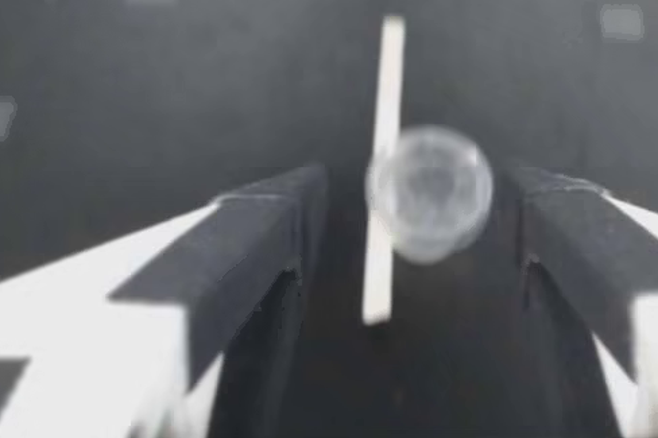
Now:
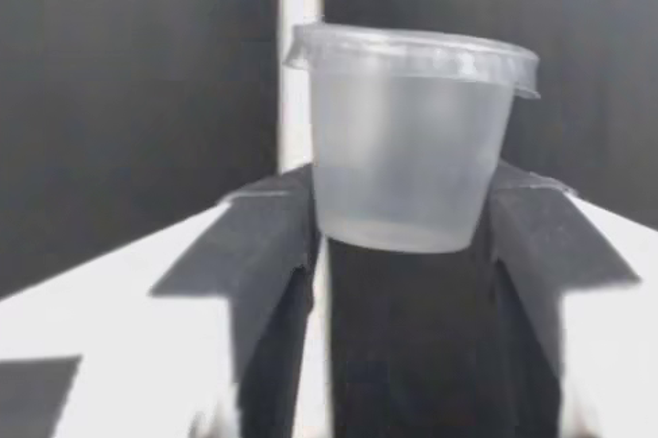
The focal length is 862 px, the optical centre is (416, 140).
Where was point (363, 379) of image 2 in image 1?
[419, 297]
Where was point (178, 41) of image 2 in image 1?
[311, 82]
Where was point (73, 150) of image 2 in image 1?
[239, 142]
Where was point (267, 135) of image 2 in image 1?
[365, 144]
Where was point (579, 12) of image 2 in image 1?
[571, 87]
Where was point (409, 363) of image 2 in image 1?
[449, 290]
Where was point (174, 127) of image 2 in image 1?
[305, 134]
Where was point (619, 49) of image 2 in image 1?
[596, 112]
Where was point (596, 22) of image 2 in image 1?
[582, 94]
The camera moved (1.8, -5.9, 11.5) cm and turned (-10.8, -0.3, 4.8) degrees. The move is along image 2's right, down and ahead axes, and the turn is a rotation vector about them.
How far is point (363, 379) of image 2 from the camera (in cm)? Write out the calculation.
Same point in image 1: (419, 297)
Lens distortion: small
Corrected for the turn = (419, 297) rotated by (10.8, 0.3, -4.8) degrees = (430, 132)
Shift in y = 132 - 379 = -247 px
Pixels from centre = 132 - 140 = -8 px
Depth = (focal length · move down - pixels from centre · move ahead) / shift = (862 · (-5.9) - (-8) · 11.5) / (-247) = (-5085.8 - (-92)) / (-247) = -4993.8 / (-247) = 20.2 cm
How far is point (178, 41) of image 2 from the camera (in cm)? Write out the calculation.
Same point in image 1: (311, 82)
Lens distortion: small
Corrected for the turn = (311, 82) rotated by (10.8, 0.3, -4.8) degrees = (301, -76)
Shift in x = 301 - 178 = 123 px
Pixels from centre = 301 - 416 = -115 px
Depth = (focal length · move right - pixels from centre · move ahead) / shift = (862 · 1.8 - (-115) · 11.5) / 123 = (1551.6 - (-1322.5)) / 123 = 2874.1 / 123 = 23.4 cm
